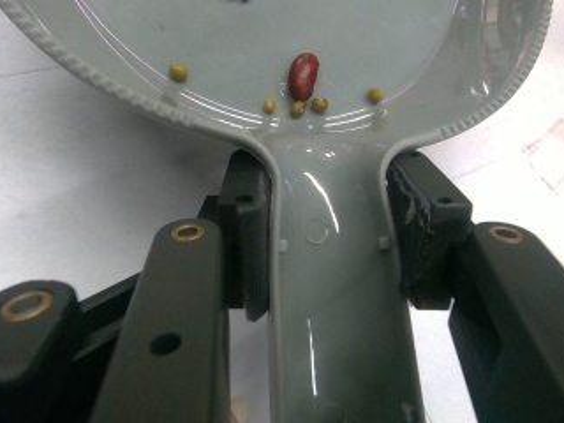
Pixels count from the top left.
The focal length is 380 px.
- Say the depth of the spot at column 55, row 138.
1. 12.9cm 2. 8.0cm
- 1
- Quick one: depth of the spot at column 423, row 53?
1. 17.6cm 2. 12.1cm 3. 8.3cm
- 2
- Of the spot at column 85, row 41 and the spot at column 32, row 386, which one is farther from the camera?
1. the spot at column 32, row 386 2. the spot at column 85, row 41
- 2
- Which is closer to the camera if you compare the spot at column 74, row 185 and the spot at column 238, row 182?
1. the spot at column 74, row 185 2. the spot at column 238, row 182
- 2
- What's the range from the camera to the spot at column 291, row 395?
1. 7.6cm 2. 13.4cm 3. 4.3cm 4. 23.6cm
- 1
